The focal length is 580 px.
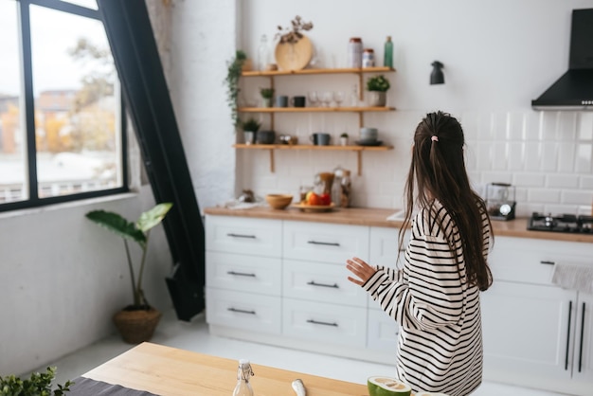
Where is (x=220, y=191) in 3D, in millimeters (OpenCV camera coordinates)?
(-629, -51, 4781)

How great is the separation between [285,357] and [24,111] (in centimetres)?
233

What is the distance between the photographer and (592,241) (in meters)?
3.23

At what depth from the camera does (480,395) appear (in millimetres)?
3422

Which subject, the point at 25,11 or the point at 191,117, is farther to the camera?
the point at 191,117

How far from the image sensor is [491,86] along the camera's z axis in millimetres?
4039

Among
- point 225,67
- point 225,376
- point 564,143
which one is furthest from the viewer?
point 225,67

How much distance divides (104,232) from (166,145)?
780 millimetres

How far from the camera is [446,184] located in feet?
5.97

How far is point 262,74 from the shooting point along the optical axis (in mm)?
4457

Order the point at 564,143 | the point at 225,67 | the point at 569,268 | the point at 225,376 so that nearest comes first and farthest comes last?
1. the point at 225,376
2. the point at 569,268
3. the point at 564,143
4. the point at 225,67

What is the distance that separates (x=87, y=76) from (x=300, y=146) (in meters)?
1.65

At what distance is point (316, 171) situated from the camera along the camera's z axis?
4.59m

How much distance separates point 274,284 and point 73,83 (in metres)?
2.01

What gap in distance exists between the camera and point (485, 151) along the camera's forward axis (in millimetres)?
4086

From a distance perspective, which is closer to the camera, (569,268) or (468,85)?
(569,268)

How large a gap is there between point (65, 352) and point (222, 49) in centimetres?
255

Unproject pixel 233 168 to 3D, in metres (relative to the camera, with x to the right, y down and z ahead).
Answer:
(-0.51, -0.24, 4.71)

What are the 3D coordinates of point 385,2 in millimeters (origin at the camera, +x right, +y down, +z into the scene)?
(647, -1429, 4238)

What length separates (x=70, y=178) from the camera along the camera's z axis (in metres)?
4.10

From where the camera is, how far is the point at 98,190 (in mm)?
4320

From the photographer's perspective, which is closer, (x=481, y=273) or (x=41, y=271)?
(x=481, y=273)

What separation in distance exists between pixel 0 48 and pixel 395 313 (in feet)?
9.66
